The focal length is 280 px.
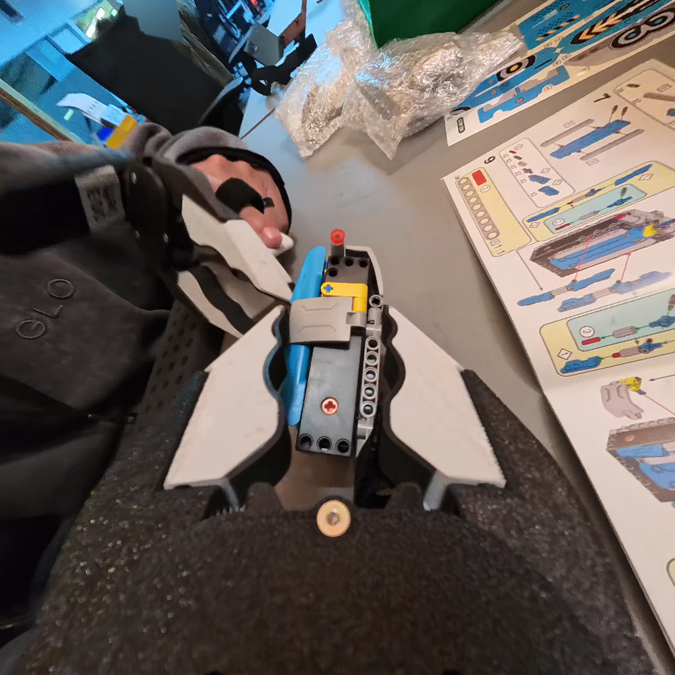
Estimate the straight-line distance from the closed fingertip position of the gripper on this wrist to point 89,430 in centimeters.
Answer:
35.0

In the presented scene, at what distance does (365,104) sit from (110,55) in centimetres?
119.7

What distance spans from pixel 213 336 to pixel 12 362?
0.183 m

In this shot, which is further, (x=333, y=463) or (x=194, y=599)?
(x=333, y=463)

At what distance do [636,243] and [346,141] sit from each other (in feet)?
1.042

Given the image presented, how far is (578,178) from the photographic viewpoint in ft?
0.535

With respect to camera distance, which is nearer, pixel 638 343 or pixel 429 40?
pixel 638 343

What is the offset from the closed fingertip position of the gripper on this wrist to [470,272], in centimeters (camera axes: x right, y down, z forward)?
(8.6, -2.6, 2.9)

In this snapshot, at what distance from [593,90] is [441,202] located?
4.38 inches

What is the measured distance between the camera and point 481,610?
0.041 m

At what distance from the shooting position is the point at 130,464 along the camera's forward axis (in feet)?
0.212

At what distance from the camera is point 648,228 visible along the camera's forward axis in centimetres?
12.5

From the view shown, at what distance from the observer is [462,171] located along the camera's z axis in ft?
0.718

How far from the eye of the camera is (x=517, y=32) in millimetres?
254

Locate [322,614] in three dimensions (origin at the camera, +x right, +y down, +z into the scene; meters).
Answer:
(-0.002, 0.040, 0.041)

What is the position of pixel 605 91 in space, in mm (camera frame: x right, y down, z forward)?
(171, -157, 181)

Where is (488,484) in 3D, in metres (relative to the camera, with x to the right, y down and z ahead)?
(0.032, 0.032, 0.061)

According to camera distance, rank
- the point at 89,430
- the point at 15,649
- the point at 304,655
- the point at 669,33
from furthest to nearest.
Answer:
the point at 89,430 → the point at 15,649 → the point at 669,33 → the point at 304,655

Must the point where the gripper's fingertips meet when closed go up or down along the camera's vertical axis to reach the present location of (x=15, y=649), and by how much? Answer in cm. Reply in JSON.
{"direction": "down", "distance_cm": 23.8}

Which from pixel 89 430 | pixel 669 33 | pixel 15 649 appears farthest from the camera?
pixel 89 430

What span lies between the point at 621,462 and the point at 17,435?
0.440m

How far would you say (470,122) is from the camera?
0.239 meters

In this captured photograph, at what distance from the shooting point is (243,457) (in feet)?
0.217

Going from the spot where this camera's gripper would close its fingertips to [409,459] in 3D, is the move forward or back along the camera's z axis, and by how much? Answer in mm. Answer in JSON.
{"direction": "back", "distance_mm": 85}

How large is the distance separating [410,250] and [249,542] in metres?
0.209

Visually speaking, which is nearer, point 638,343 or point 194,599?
point 194,599

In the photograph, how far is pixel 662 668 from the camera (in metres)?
0.088
